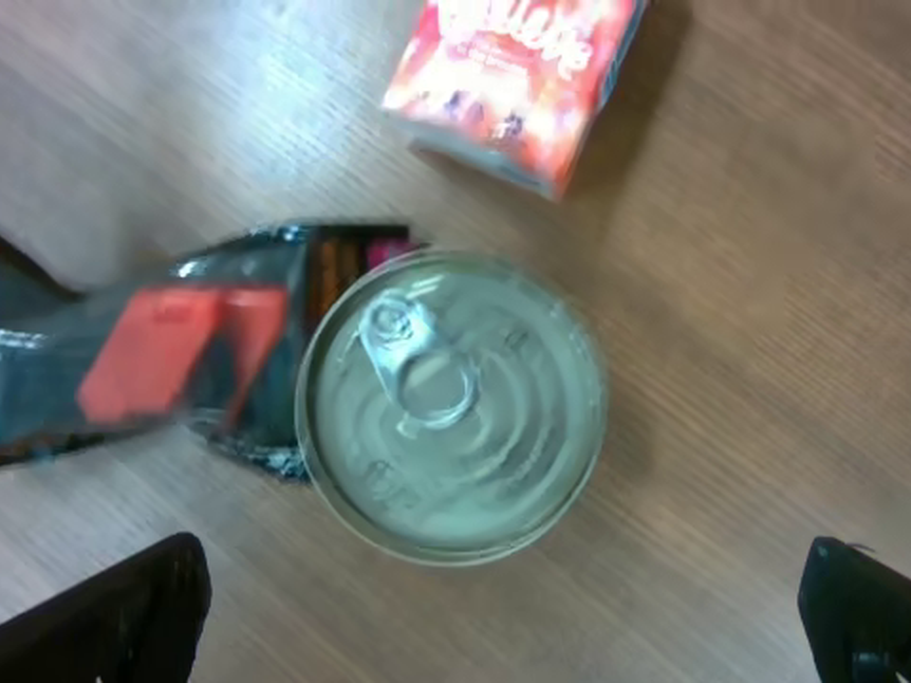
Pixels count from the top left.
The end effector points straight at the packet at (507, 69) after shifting 0.0 cm to the right and 6.9 cm up.
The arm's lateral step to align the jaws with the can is 1.2 cm to the left.
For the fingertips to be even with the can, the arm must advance 6.1 cm.
